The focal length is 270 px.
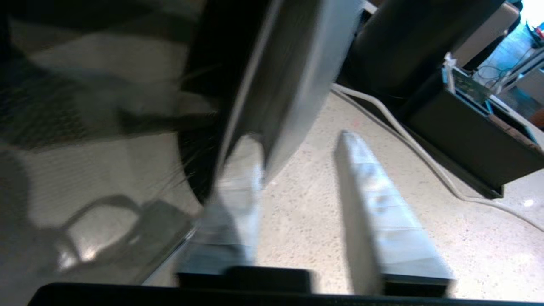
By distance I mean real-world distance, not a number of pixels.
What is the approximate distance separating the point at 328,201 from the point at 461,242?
19.1 centimetres

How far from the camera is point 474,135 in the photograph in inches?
14.21

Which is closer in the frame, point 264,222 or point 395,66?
point 264,222

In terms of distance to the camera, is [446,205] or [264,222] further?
[446,205]

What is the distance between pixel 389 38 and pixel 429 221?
9.49 inches

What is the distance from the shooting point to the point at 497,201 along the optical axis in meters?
0.398

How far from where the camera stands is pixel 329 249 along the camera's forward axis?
0.932 feet

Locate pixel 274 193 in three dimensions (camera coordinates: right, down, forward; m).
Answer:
(0.003, 0.042, 0.294)

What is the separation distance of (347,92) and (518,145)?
22.2 centimetres

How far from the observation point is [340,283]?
0.885 ft

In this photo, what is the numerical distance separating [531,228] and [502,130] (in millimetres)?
176

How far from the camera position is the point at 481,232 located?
365mm

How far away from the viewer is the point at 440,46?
13.39 inches

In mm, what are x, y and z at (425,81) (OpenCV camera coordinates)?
(215, -100, 384)

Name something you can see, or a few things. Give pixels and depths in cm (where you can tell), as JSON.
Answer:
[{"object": "white cable", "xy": [416, 149]}, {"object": "black box", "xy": [467, 140], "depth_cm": 36.7}, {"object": "silver edge strip", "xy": [315, 76]}]

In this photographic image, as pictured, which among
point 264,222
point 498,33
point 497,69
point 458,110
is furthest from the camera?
point 497,69

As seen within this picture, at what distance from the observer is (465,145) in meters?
0.374

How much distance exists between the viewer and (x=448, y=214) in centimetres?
36.2
